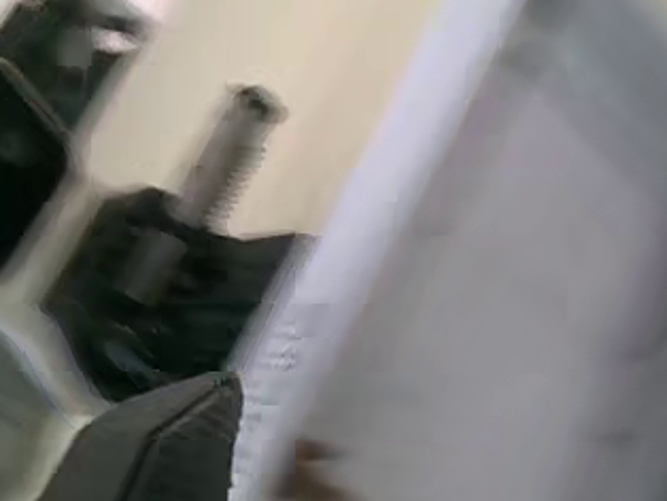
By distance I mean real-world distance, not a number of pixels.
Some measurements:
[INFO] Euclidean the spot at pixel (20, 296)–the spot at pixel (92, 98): 56 mm
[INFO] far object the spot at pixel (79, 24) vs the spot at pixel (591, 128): the spot at pixel (79, 24)
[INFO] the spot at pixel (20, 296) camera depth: 210 mm
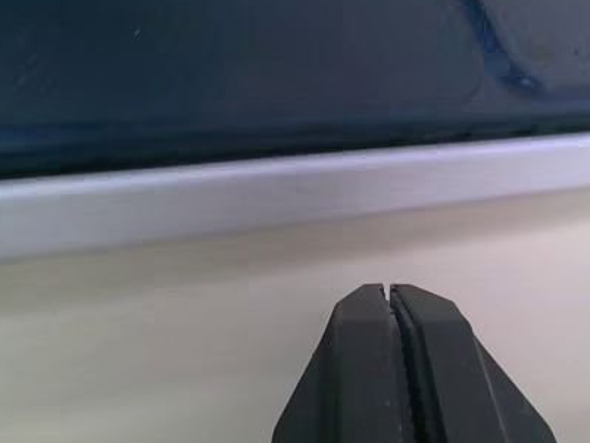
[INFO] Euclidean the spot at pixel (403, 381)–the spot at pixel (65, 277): 65 mm
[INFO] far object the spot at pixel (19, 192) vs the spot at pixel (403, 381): the spot at pixel (19, 192)
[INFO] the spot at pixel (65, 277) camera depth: 104 mm
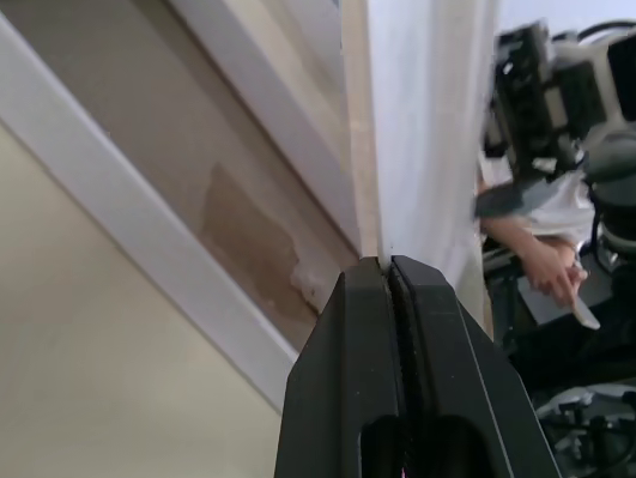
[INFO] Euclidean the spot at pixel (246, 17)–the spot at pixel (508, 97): 145 mm
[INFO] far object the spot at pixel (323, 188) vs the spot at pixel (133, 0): the spot at pixel (323, 188)
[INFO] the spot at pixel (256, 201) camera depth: 216 mm
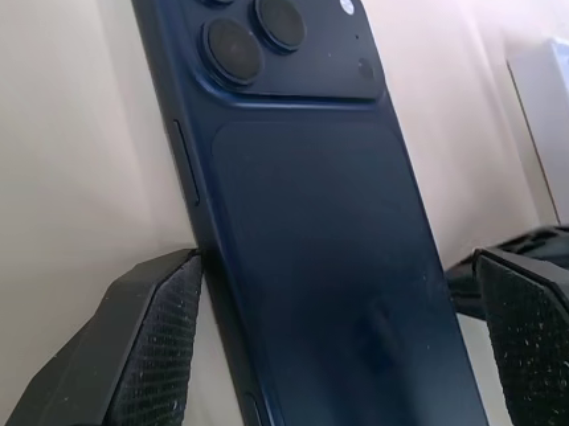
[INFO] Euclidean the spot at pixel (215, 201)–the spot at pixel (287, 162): 24 mm
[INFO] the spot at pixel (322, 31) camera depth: 143 mm
